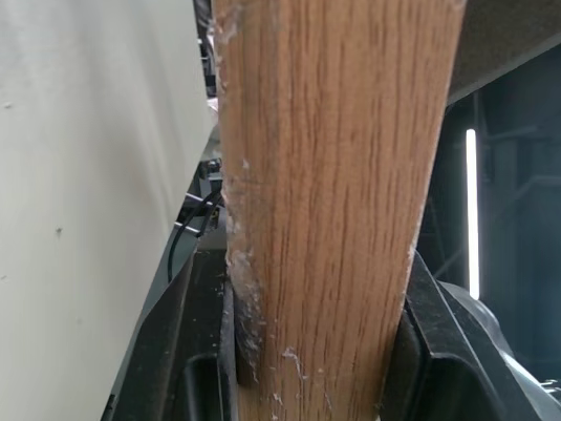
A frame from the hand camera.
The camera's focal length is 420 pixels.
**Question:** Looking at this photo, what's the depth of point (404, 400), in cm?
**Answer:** 6.3

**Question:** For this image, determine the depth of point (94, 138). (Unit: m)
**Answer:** 0.281

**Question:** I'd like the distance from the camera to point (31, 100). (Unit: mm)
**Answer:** 215

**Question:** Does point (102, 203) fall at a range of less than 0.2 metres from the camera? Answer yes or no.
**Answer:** no

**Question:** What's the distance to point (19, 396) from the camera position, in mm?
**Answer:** 180

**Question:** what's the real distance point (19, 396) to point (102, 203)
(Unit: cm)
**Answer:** 13.4

